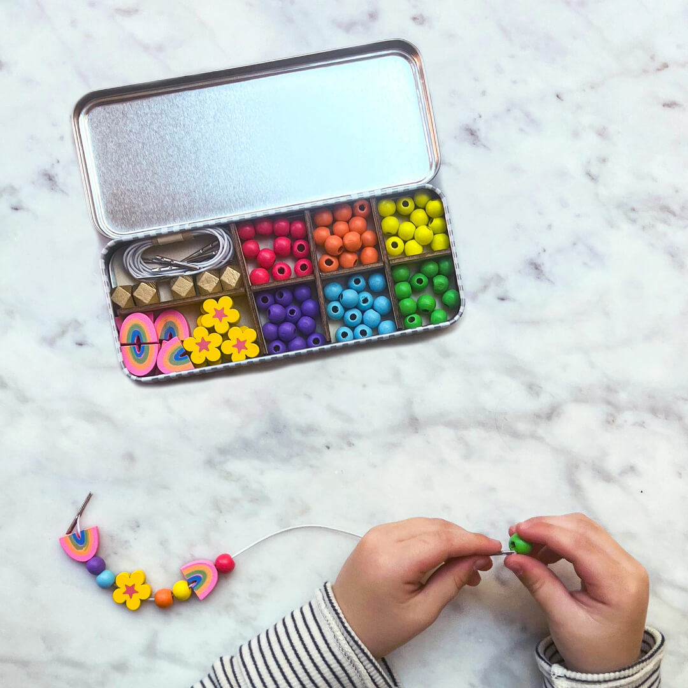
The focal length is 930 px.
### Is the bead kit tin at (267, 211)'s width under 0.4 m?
yes

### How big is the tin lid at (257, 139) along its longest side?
~0.183 m

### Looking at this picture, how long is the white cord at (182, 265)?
~0.057 m

